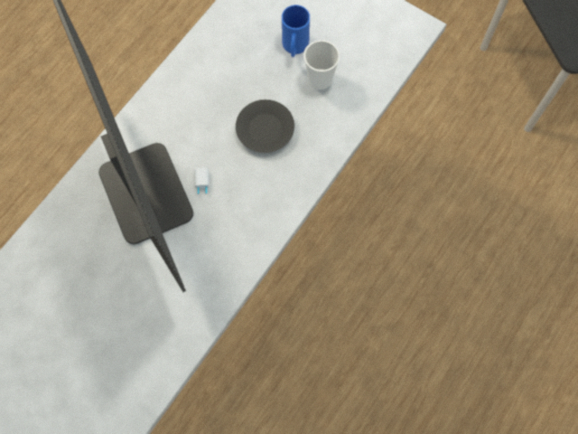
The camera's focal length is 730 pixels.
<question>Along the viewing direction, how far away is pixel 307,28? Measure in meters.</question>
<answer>1.76 m.</answer>
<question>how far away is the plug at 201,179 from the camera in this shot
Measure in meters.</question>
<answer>1.71 m.</answer>
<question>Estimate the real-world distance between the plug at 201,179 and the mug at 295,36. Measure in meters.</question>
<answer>0.41 m.</answer>
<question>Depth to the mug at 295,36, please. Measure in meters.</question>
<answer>1.75 m.</answer>
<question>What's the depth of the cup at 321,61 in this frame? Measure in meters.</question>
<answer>1.79 m.</answer>
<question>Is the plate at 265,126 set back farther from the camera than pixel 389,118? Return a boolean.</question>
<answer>False</answer>
